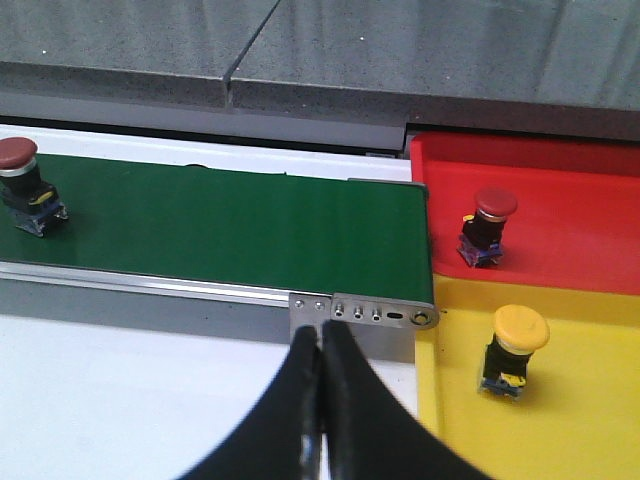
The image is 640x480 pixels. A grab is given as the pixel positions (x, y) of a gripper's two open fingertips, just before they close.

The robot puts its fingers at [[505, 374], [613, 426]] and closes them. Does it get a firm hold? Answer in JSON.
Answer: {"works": false, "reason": "finger_hits_object"}

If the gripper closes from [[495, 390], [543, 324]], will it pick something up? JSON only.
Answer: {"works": true}

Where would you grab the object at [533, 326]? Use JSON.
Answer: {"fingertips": [[471, 331], [552, 370]]}

